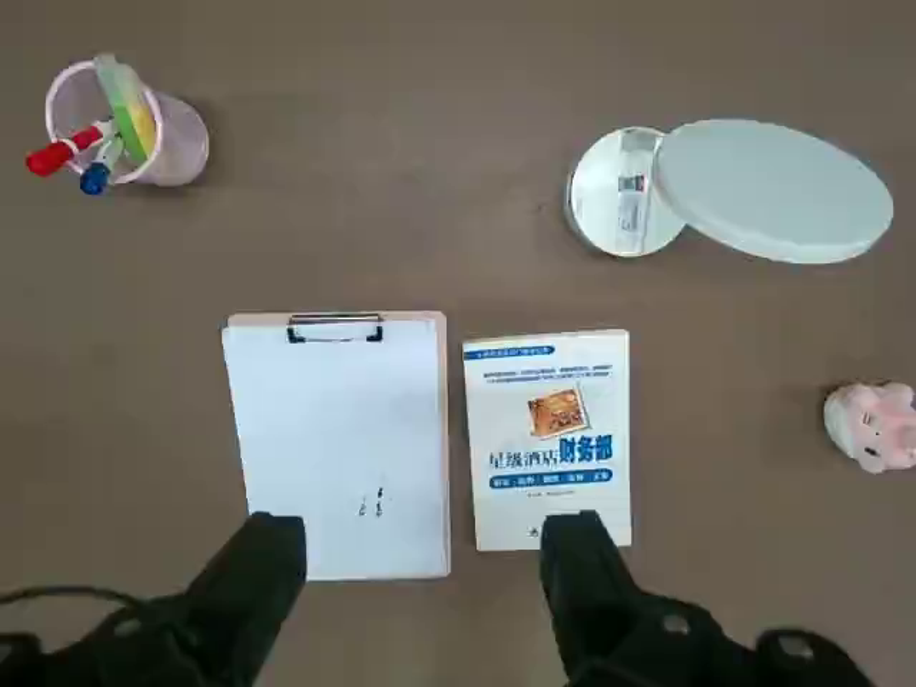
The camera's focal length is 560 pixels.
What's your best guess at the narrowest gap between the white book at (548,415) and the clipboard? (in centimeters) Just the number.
2.0
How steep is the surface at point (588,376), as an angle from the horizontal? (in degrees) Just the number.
2
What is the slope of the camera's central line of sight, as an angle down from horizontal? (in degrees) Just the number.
77
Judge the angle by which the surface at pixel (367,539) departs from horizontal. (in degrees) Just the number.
1
